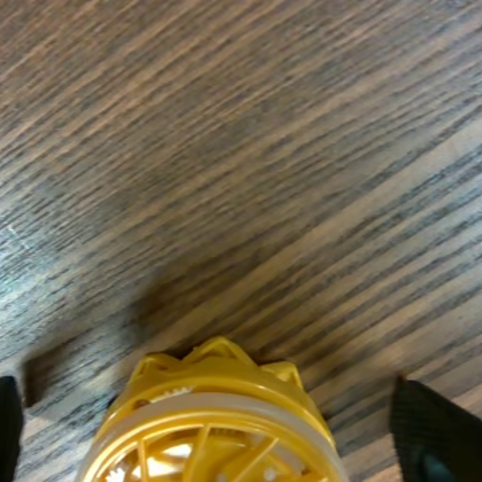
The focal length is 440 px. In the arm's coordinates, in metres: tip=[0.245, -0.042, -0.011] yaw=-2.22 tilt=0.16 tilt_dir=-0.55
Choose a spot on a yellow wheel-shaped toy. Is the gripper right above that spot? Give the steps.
Yellow wheel-shaped toy: pixel (206, 426)
Where the gripper would land: (209, 398)
Offset right in the image ≈ 0.001 m
Offset up in the image ≈ 0.009 m, after correcting for the viewing angle (in raw pixels, the point is below the landing spot)
Image right, in the arm's axes = (cos(yaw), sin(yaw)) = (cos(-2.22), sin(-2.22)) = (-0.605, -0.797)
Image up, in the arm's axes = (-sin(yaw), cos(yaw)) = (0.797, -0.605)
Move = offset right × image right + offset up × image up = 0.001 × (-0.605, -0.797) + 0.009 × (0.797, -0.605) = (0.007, -0.006) m
Target = tip + move = (0.245, -0.042) + (0.007, -0.006) = (0.252, -0.048) m
Length of the move = √(0.007² + (-0.006)²) = 0.009 m
Lined up (within 0.02 m)? 0.009 < 0.02, so yes
